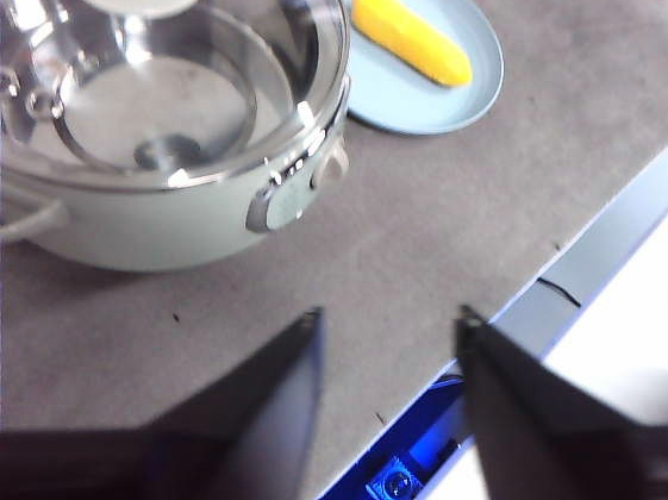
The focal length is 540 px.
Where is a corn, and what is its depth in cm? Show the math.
Pixel: (382, 17)
Edges: (399, 56), (426, 21)
Apparent size = sqrt((426 - 399)**2 + (56 - 21)**2) = 44 px
True size ~ 4.0 cm
Distance = focal length * true size / apparent size = 540 * 4.0 / 44 = 49.1 cm
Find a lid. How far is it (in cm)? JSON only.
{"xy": [173, 58], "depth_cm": 40.1}
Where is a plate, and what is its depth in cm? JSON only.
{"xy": [393, 98], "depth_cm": 49.7}
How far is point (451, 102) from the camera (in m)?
0.511
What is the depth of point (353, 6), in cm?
50.8
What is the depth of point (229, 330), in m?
0.384
